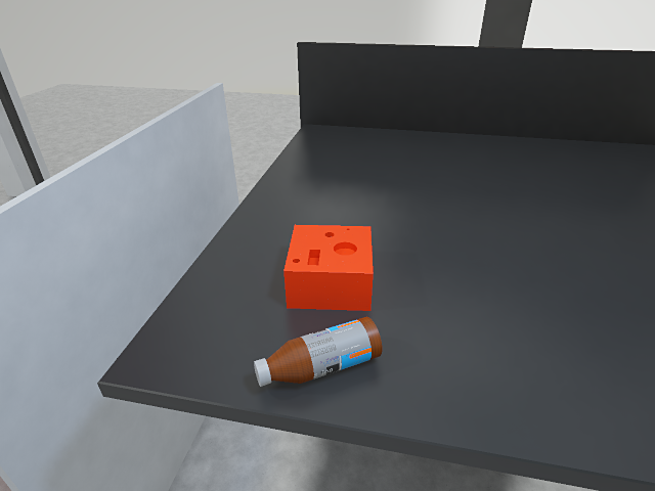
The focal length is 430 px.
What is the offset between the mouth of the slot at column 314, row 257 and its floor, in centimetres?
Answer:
approx. 1.5 cm
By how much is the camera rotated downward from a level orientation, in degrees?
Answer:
approx. 34°
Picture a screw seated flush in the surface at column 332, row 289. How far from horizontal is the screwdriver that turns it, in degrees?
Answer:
approx. 0°
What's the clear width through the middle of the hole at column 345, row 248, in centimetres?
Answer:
approx. 3.6 cm
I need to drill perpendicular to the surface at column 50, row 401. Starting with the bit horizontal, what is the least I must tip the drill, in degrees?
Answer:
approx. 0°
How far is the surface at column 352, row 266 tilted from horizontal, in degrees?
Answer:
approx. 0°
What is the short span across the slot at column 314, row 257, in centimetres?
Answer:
approx. 1.6 cm
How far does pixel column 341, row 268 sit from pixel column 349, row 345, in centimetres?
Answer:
approx. 12.6 cm
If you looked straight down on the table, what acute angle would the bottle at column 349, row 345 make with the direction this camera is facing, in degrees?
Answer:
approx. 67°
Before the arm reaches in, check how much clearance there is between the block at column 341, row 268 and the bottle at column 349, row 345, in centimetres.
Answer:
approx. 5.5 cm
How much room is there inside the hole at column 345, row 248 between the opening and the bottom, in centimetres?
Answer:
approx. 1.2 cm
